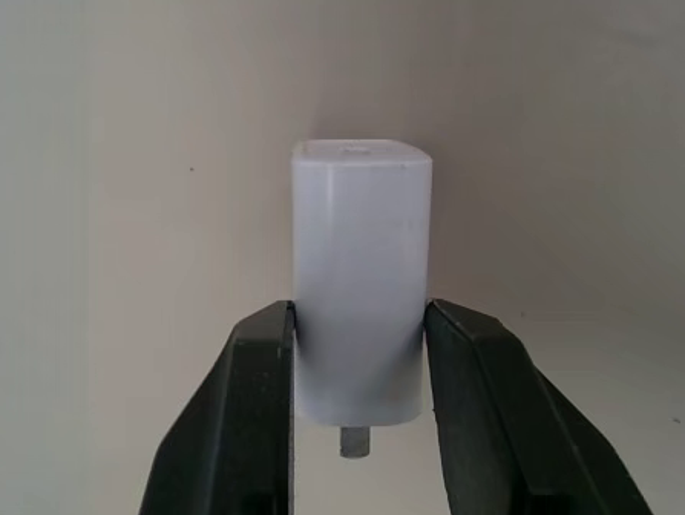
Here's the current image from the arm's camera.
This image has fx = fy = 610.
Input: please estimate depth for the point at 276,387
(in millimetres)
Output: Roughly 72 millimetres.
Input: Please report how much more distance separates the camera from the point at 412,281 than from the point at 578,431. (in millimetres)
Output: Roughly 27 millimetres.
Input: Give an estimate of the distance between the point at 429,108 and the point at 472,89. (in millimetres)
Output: Roughly 8 millimetres.
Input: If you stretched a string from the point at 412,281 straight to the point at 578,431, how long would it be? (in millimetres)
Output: Roughly 35 millimetres.
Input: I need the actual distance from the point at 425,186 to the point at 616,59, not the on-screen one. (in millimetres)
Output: Roughly 40 millimetres.
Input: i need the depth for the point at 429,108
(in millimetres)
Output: Roughly 114 millimetres.
